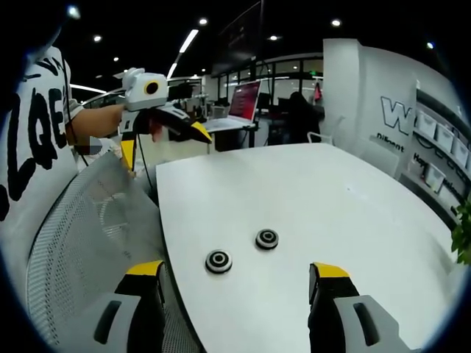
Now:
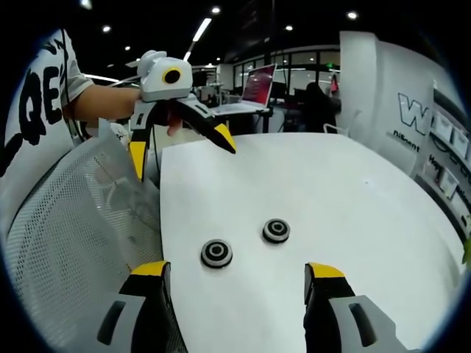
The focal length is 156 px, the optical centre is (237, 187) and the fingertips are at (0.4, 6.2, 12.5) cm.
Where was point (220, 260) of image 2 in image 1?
[222, 267]
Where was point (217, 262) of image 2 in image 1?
[220, 268]
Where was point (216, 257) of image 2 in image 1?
[219, 264]
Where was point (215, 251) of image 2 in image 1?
[217, 259]
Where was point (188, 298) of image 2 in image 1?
[198, 301]
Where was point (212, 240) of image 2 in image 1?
[214, 250]
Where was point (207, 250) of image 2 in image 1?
[210, 258]
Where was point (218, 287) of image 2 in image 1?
[222, 291]
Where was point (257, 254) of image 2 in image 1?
[252, 260]
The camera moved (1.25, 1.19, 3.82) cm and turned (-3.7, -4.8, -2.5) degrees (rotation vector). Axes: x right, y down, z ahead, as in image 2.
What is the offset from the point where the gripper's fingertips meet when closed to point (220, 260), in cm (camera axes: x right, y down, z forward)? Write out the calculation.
In image 1: (222, 267)
Lens distortion: small
With the camera's turn undone = (222, 267) rotated by (3.7, 4.8, 2.5) degrees = (232, 254)
Disparity in x = 232 - 220 = 12 px
Pixels from centre = 232 - 237 = -5 px
Depth = (focal length × move right - pixels from centre × move ahead) / disparity = (156 × 1.25 - (-5) × 3.82) / 12 = (195 - (-19.1)) / 12 = 214.1 / 12 = 17.8 cm
Right of the camera ≈ -2.1 cm
Down from the camera ≈ 9.2 cm
Offset = (right, down, depth) - fingertips = (-2.1, 9.2, 17.8) - (0.4, 6.2, 12.5) = (-2.5, 3.0, 5.3) cm
Is that point where the fingertips would close? no
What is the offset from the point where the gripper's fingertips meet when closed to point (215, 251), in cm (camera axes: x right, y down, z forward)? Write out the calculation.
In image 1: (217, 259)
Lens distortion: too large to triangulate
Depth by eye ≈ 19.2 cm
Right of the camera ≈ -2.9 cm
Down from the camera ≈ 8.5 cm
Offset = (right, down, depth) - fingertips = (-2.9, 8.5, 19.2) - (0.4, 6.2, 12.5) = (-3.3, 2.3, 6.7) cm
Is that point where the fingertips would close? no
